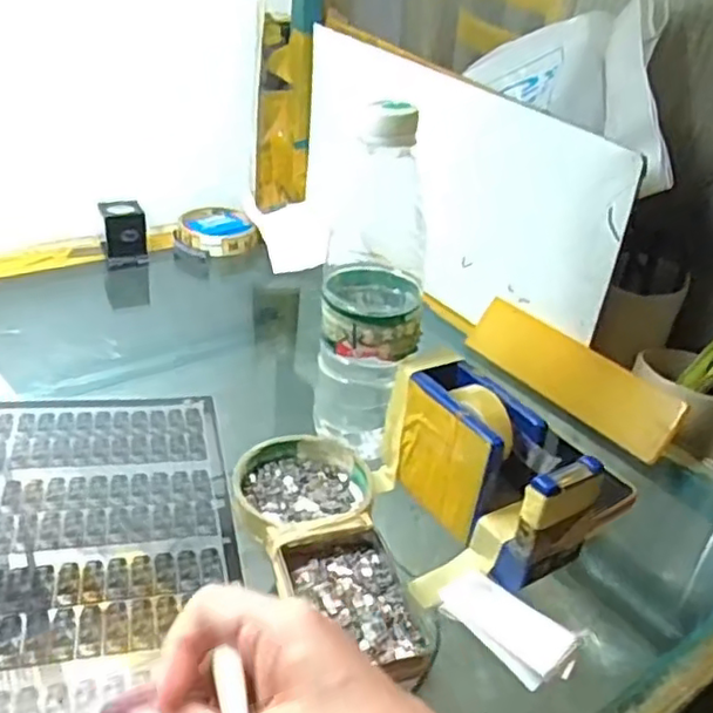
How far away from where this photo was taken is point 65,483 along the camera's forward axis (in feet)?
1.461

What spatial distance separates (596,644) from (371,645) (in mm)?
312

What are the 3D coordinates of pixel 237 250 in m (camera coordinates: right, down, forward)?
(-0.125, -0.111, 0.774)

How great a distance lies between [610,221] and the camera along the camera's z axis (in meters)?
0.538

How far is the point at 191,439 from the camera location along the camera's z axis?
19.63 inches

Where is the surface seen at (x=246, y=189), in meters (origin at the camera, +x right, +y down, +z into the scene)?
(-0.127, -0.193, 0.853)

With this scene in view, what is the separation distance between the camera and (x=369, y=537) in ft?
1.394

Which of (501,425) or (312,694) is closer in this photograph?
(312,694)

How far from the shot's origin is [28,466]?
0.452 m

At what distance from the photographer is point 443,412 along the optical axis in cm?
42.5

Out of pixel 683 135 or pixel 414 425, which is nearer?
pixel 414 425

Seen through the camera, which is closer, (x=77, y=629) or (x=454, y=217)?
(x=77, y=629)

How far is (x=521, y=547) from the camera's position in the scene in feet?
1.286

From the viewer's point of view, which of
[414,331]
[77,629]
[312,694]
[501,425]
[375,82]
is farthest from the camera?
[375,82]

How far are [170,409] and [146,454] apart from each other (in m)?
0.053

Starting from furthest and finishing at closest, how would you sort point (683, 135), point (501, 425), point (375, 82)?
point (375, 82) → point (683, 135) → point (501, 425)

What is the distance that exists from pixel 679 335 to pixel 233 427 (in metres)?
0.452

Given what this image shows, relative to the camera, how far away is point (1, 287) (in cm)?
71.5

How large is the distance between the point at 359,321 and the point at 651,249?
31.7cm

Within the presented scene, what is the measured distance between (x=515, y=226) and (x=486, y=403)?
255 millimetres

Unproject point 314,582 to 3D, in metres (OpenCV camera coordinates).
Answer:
(-0.022, 0.121, 0.396)

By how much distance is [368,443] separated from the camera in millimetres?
512
